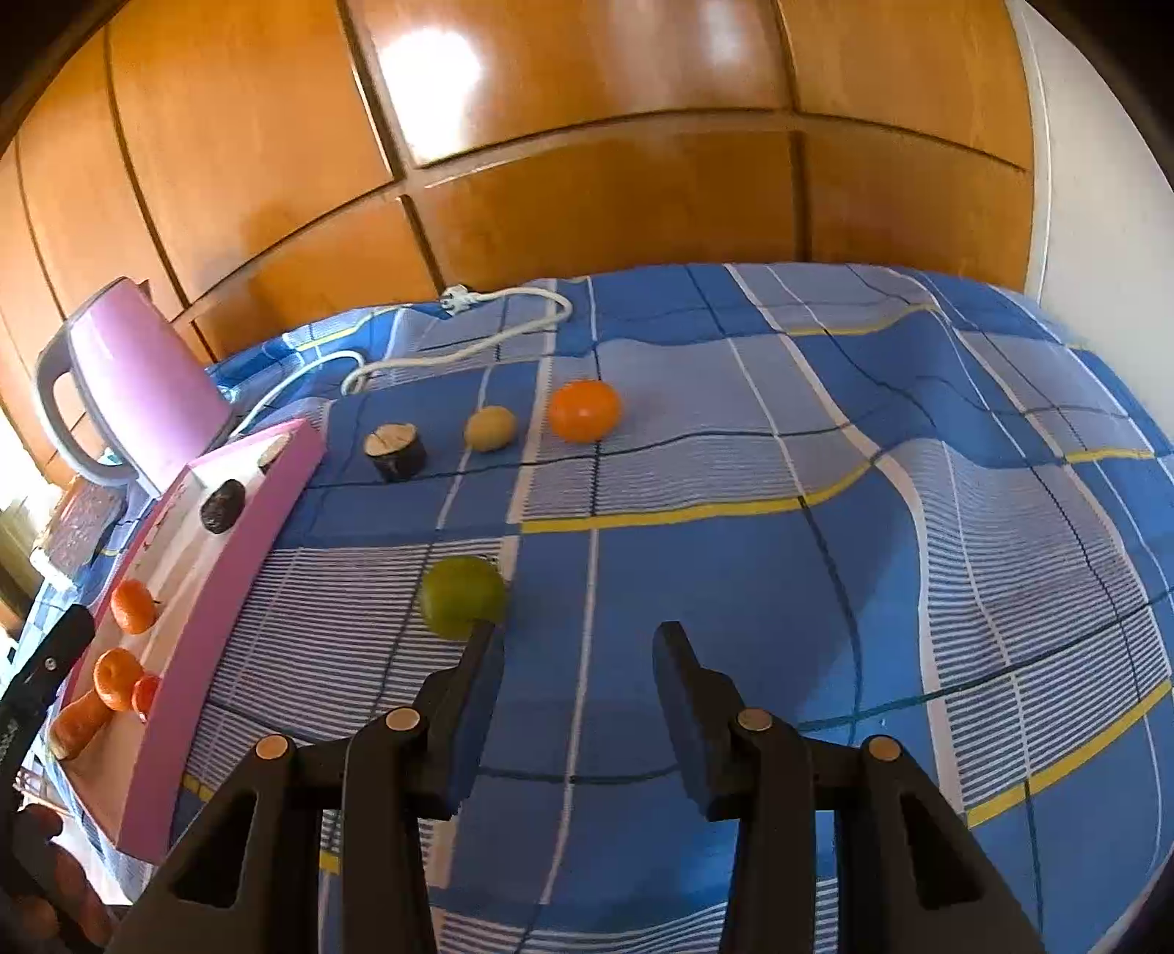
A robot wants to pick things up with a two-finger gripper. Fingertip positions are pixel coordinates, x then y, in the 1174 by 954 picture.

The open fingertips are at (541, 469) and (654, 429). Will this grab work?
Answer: No

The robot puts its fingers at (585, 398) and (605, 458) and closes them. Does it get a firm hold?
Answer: Yes

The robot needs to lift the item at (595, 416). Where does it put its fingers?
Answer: [[533, 445], [641, 411]]

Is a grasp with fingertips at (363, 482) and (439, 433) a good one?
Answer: Yes

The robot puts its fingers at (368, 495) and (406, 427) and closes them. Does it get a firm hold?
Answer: Yes

